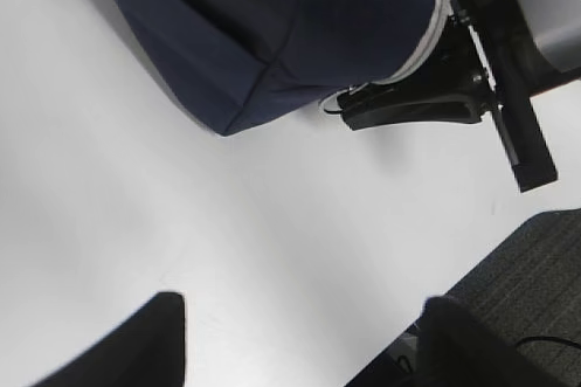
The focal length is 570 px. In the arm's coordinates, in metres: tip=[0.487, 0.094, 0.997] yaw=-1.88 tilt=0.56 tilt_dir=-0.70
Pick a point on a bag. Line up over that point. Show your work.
Bag: pixel (276, 23)
Where the gripper would land: (213, 320)
Error right in the image: about 0.006 m
Error up in the image: about 0.115 m
Image right, in the arm's axes = (cos(yaw), sin(yaw)) = (cos(-1.88), sin(-1.88)) = (-0.304, -0.953)
Image up, in the arm's axes = (-sin(yaw), cos(yaw)) = (0.953, -0.304)
Move = error right * image right + error up * image up = 0.006 * (-0.304, -0.953) + 0.115 * (0.953, -0.304) = (0.108, -0.041) m
Target = tip + move = (0.487, 0.094) + (0.108, -0.041) = (0.595, 0.053) m
Distance to move = sqrt(0.108^2 + (-0.041)^2) = 0.116 m
Lined up to begin with (within 0.02 m)? 0.116 >= 0.02, so no
